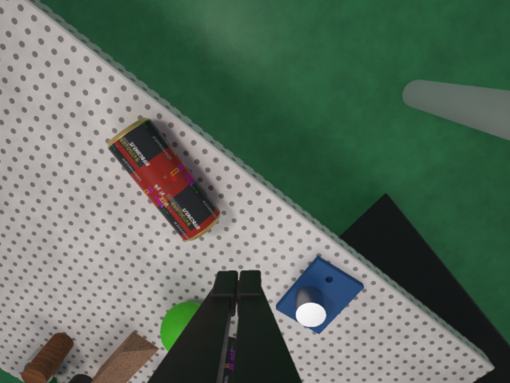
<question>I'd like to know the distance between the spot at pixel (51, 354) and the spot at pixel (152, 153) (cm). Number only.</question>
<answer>34.1</answer>
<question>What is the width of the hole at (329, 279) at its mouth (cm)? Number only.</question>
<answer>0.9</answer>
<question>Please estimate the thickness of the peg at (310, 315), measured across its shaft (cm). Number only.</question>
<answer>3.5</answer>
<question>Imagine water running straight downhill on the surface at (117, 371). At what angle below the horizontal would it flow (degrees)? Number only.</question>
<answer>38</answer>
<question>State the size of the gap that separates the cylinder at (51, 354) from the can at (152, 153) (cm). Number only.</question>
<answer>27.2</answer>
